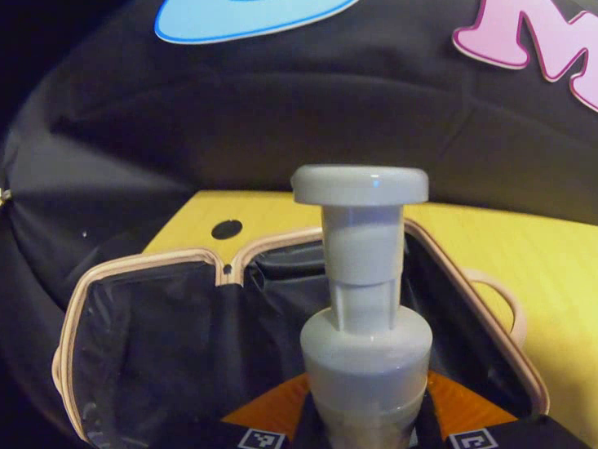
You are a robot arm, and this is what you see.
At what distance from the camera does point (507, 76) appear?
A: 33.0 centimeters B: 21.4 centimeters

B

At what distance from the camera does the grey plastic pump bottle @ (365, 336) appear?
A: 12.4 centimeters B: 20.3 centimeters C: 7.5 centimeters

C

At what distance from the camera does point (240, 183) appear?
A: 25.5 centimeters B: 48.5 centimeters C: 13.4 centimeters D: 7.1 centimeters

B

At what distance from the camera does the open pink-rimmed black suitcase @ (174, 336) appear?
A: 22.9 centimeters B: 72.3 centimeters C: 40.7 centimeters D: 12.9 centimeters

A

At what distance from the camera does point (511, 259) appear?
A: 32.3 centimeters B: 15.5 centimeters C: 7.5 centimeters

A

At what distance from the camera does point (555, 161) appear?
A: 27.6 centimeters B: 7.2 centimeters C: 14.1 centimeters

A

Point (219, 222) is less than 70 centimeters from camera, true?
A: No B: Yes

B

